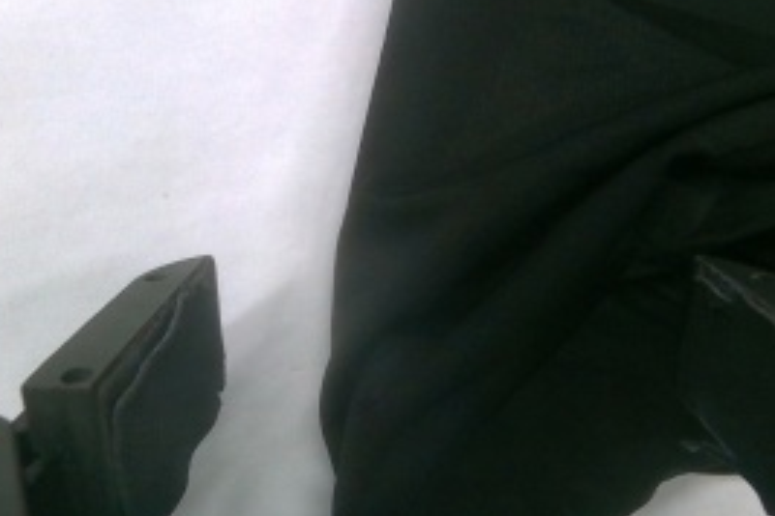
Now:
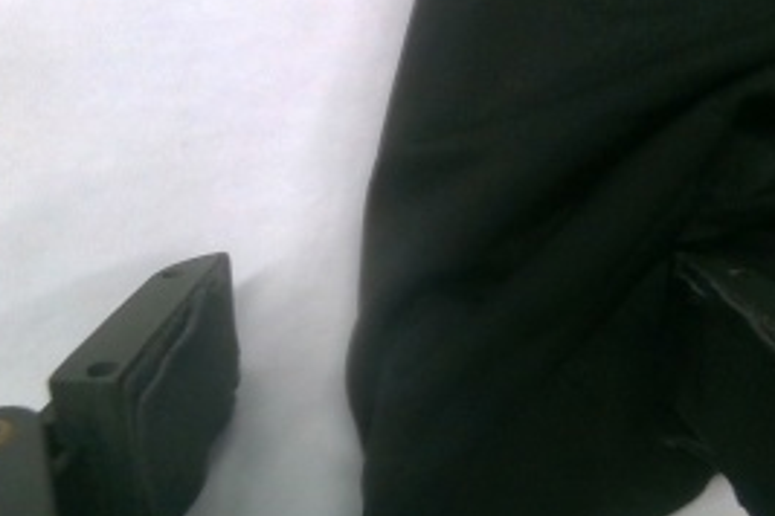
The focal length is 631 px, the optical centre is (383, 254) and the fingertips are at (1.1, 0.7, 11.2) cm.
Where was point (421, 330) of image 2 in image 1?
[387, 366]
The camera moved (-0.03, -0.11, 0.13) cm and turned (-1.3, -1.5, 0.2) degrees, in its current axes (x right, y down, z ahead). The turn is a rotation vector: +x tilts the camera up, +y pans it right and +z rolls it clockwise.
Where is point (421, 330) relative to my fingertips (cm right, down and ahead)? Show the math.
Same point in image 1: (387, 366)
Lens distortion: too large to triangulate
Depth by eye ≈ 8.8 cm
Right of the camera = (x - centre x) × depth / focal length = (421 - 383) × 8.8 / 631 = 0.5 cm
Down from the camera = (y - centre y) × depth / focal length = (330 - 254) × 8.8 / 631 = 1.1 cm
Offset = (right, down, depth) - fingertips = (0.5, 1.1, 8.8) - (1.1, 0.7, 11.2) = (-0.6, 0.4, -2.4) cm
Between the fingers? yes
